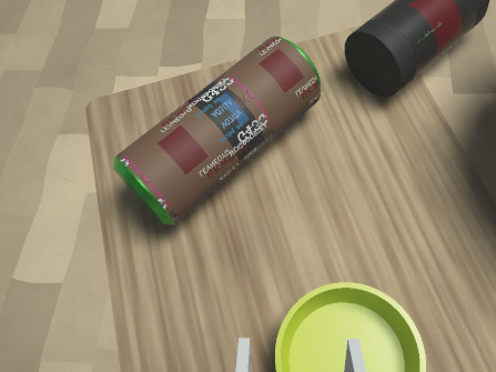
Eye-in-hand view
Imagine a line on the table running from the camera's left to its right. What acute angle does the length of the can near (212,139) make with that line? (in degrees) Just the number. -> 43
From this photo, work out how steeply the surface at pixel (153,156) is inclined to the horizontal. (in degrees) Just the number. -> 5
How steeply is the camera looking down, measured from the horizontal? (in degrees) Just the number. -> 62
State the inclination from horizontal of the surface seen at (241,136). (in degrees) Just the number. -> 56
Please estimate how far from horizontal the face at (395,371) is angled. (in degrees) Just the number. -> 0
